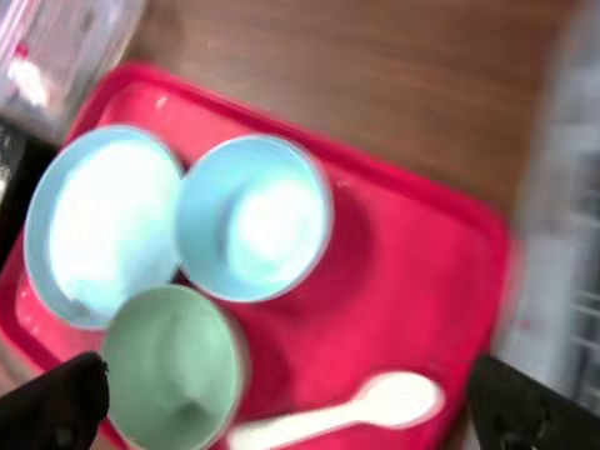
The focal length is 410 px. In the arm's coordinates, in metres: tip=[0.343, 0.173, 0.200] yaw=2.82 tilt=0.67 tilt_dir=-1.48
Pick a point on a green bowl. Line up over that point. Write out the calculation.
Green bowl: pixel (171, 351)
Going straight down, the gripper lands at: (375, 322)
Error right in the picture ≈ -0.170 m
Error up in the picture ≈ -0.028 m
Picture right, in the arm's axes = (cos(yaw), sin(yaw)) = (cos(2.82), sin(2.82)) = (-0.949, 0.316)
Picture up, in the arm's axes = (-sin(yaw), cos(yaw)) = (-0.316, -0.949)
Move = error right × picture right + error up × picture up = -0.170 × (-0.949, 0.316) + (-0.028) × (-0.316, -0.949) = (0.170, -0.027) m
New position = tip + move = (0.343, 0.173) + (0.170, -0.027) = (0.513, 0.146) m
Distance to move = √(0.170² + (-0.027)²) = 0.172 m
Lined up already (within 0.02 m)? 0.172 ≥ 0.02, so no
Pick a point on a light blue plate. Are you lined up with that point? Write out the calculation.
Light blue plate: pixel (99, 249)
Going straight down, the gripper lands at: (375, 322)
Error right in the picture ≈ -0.256 m
Error up in the picture ≈ 0.061 m
Picture right, in the arm's axes = (cos(yaw), sin(yaw)) = (cos(2.82), sin(2.82)) = (-0.949, 0.316)
Picture up, in the arm's axes = (-sin(yaw), cos(yaw)) = (-0.316, -0.949)
Move = error right × picture right + error up × picture up = -0.256 × (-0.949, 0.316) + 0.061 × (-0.316, -0.949) = (0.224, -0.139) m
New position = tip + move = (0.343, 0.173) + (0.224, -0.139) = (0.567, 0.034) m
Distance to move = √(0.224² + (-0.139)²) = 0.264 m
Lined up (within 0.02 m)? 0.264 ≥ 0.02, so no
